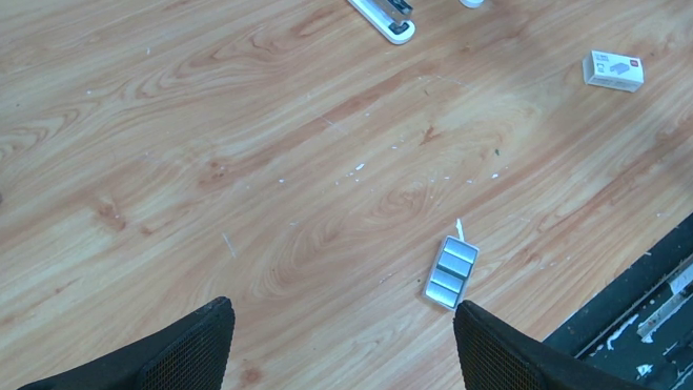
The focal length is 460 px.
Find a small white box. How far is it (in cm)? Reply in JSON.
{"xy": [613, 70], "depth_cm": 45.2}
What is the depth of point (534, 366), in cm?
8.8
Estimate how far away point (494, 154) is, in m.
0.42
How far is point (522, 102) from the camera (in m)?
0.45
